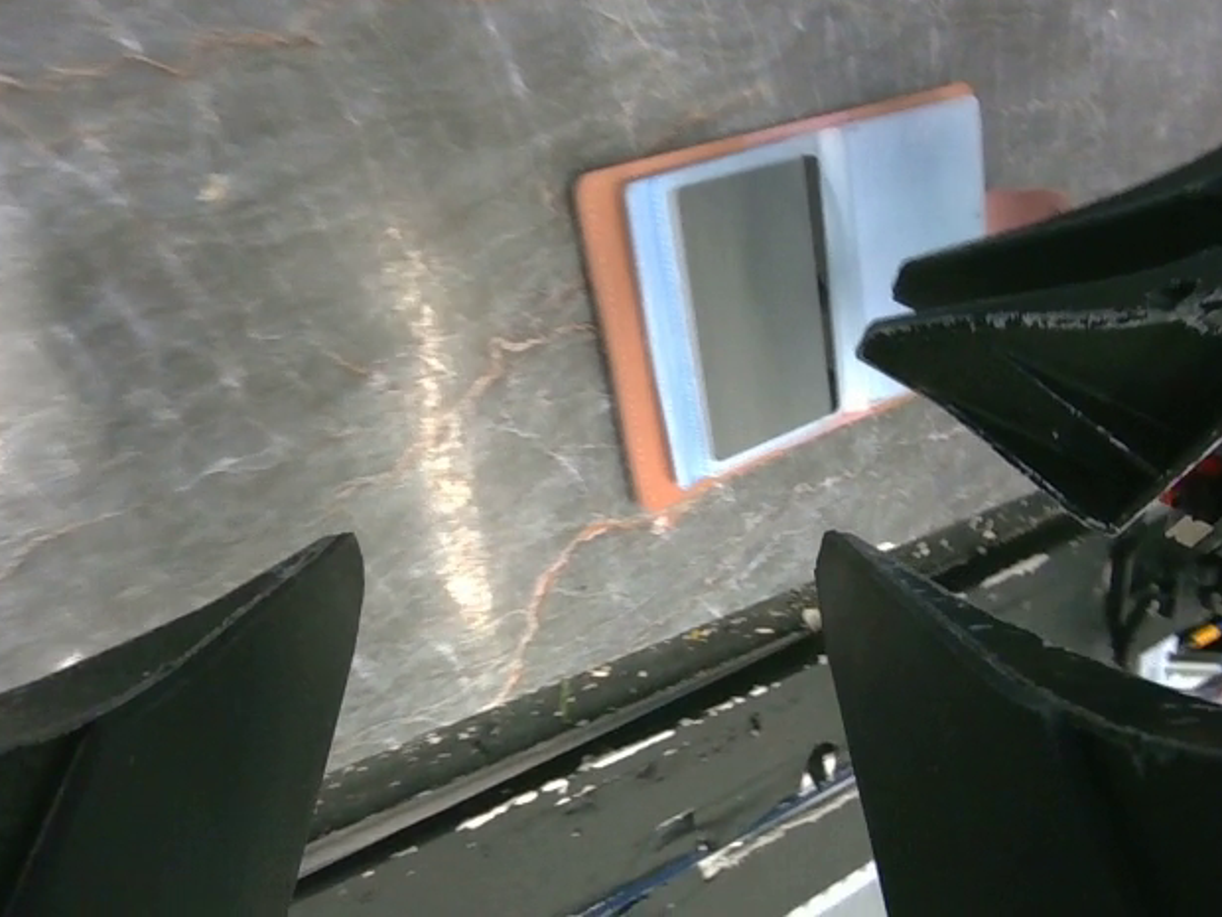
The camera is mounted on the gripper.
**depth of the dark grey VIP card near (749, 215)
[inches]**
10.0 inches

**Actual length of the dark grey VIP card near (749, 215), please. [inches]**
3.3 inches

